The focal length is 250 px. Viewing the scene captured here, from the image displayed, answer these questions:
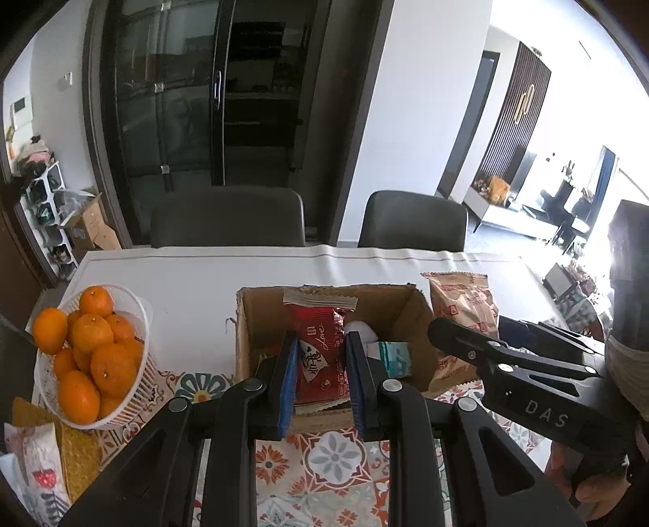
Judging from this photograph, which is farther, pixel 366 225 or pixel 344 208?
pixel 344 208

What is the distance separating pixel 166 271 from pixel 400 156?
1302mm

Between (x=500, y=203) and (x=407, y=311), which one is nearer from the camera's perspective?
(x=407, y=311)

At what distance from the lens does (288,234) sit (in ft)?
1.835

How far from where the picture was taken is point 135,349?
0.877 ft

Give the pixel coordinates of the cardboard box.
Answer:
[248, 324]

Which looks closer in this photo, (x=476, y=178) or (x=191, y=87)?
(x=191, y=87)

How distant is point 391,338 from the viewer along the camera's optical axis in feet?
1.269

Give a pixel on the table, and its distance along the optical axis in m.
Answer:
(195,276), 0.467 m

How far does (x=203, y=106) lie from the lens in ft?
3.159

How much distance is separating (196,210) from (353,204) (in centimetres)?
112.3

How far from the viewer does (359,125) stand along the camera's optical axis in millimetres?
1099

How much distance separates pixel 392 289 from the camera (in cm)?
32.1

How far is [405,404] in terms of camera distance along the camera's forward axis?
2.61 inches

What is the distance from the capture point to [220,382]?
1.097ft

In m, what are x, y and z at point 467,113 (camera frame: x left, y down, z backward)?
(-1.802, -2.007, -2.214)

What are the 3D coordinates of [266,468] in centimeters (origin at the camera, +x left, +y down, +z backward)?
(7.4, 26.2, -25.7)

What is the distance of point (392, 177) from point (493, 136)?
1.732 m

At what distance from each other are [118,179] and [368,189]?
1.589 m
